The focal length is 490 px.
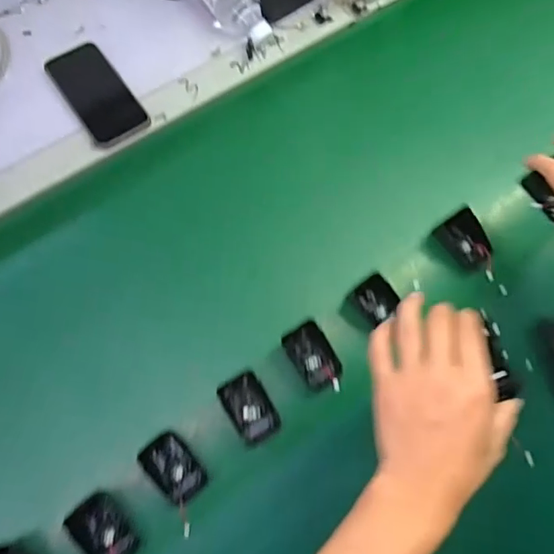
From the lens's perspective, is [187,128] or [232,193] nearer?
[187,128]

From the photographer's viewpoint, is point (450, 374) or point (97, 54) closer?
point (450, 374)

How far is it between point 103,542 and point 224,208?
45.6cm

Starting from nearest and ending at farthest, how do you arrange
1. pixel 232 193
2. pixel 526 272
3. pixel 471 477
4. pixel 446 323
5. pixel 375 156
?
1. pixel 471 477
2. pixel 446 323
3. pixel 526 272
4. pixel 232 193
5. pixel 375 156

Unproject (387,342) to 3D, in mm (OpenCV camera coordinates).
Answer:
(83, 49, 379)

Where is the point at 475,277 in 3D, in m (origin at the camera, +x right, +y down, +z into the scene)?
(0.230, -0.001, 0.588)

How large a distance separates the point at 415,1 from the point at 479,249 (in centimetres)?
42.8

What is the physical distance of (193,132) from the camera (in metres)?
0.657

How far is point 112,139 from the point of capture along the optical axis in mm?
603

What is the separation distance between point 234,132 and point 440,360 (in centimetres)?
47.0

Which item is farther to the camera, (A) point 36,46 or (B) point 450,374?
(A) point 36,46

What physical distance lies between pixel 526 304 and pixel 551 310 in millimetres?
28

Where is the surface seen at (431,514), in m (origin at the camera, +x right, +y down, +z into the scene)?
(0.096, 0.147, 0.322)

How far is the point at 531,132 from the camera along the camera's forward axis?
0.813 m

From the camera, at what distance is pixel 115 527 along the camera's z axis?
47.4 centimetres

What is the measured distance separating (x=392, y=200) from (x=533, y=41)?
0.323m

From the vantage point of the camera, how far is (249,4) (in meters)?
0.645

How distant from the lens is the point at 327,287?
865 millimetres

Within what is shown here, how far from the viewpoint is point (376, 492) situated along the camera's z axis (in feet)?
1.124

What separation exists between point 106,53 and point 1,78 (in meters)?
0.143

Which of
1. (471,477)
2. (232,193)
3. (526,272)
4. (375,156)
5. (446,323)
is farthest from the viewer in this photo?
(375,156)

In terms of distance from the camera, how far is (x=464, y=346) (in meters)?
0.365

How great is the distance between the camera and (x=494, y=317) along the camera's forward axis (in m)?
0.582
